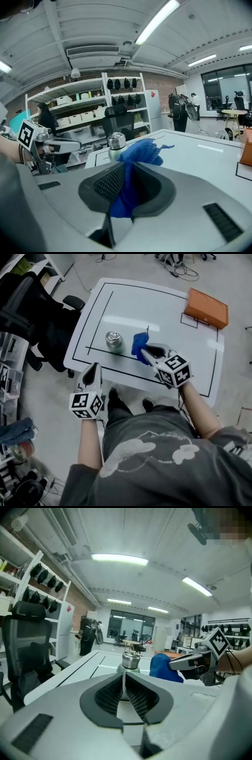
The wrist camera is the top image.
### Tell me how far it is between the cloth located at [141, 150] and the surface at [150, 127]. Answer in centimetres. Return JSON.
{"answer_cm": 200.9}

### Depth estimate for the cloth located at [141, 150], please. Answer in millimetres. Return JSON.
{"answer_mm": 109}

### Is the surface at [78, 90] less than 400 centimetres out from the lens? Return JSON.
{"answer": true}

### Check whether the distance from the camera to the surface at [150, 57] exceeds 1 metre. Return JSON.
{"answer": true}

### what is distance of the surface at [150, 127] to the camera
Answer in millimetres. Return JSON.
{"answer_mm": 2003}

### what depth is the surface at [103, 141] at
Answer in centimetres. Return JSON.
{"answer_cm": 163.0}

